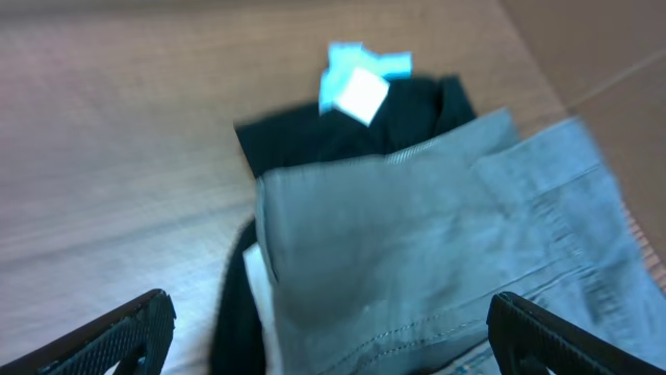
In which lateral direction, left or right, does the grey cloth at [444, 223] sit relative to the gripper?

Right, that's it.

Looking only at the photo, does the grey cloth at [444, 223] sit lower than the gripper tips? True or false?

False.

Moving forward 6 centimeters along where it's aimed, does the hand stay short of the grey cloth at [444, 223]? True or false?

True

